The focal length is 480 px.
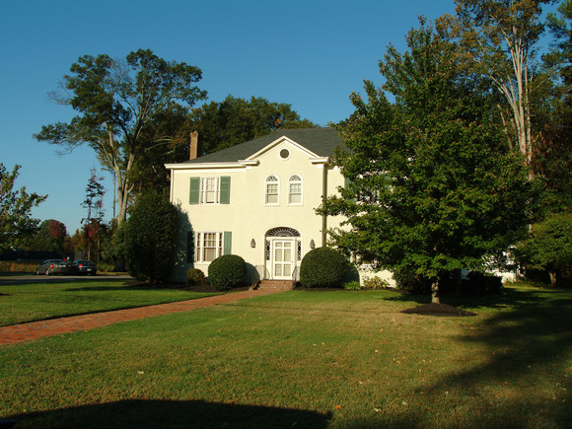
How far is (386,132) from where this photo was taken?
13100mm

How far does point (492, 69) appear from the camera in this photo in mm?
29155

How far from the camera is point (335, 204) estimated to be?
14.3 meters

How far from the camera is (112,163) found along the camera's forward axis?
36.4 metres

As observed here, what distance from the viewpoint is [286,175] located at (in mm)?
23766

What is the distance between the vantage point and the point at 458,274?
2109cm

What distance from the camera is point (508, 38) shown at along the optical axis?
2969 cm

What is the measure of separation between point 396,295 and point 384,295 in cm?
53

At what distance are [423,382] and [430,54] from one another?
1001 cm

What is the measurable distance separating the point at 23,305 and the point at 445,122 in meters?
13.2

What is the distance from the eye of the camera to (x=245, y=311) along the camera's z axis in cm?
1385

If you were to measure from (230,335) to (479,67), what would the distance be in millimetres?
25392

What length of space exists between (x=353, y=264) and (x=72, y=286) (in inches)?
587

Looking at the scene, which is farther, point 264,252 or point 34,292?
point 264,252

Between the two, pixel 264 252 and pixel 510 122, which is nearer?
pixel 264 252

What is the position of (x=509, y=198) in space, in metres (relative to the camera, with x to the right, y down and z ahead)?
(6.10, -0.43, 12.96)

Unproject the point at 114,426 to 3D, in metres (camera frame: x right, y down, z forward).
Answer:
(-1.64, 2.04, 4.58)

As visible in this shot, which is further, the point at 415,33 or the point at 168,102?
the point at 168,102

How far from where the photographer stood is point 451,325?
11.1 m

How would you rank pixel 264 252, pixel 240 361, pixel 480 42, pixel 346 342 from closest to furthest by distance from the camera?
pixel 240 361, pixel 346 342, pixel 264 252, pixel 480 42

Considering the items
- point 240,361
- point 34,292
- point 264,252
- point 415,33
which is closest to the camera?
point 240,361

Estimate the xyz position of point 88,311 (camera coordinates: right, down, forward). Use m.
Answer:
(-5.48, 2.68, 13.24)

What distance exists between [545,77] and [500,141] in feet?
58.8
